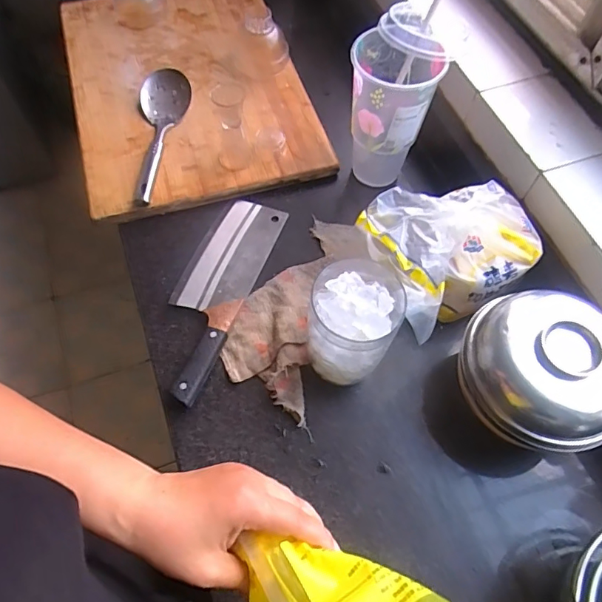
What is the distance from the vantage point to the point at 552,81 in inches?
24.24

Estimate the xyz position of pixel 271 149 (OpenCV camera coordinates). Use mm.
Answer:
(-41, -210, 674)

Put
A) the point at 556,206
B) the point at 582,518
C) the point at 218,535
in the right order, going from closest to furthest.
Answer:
the point at 218,535, the point at 582,518, the point at 556,206

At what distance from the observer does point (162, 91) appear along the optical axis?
732mm

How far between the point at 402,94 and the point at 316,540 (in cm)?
45.1

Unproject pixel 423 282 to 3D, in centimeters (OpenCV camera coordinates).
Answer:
(12.1, -1.9, 48.1)

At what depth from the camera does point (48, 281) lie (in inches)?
60.02

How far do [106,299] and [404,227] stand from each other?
1.20 meters

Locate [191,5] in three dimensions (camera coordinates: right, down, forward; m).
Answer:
(-0.191, -0.513, 0.847)

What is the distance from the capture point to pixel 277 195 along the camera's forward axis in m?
0.68

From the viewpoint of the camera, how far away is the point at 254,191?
2.202 ft

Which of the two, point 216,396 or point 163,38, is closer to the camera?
point 216,396

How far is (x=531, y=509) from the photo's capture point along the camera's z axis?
497 millimetres

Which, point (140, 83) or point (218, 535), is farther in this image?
point (140, 83)

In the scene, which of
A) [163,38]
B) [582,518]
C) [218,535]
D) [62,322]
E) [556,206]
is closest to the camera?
[218,535]

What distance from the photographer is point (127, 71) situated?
2.497 feet

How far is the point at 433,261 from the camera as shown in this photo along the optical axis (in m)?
0.48

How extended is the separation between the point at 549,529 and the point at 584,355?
0.19m

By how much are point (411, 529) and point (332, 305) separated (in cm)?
23.2

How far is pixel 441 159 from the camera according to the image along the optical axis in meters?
0.69

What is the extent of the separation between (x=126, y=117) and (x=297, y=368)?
454 mm

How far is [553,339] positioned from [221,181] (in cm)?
44.6

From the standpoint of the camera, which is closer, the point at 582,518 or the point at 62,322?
the point at 582,518
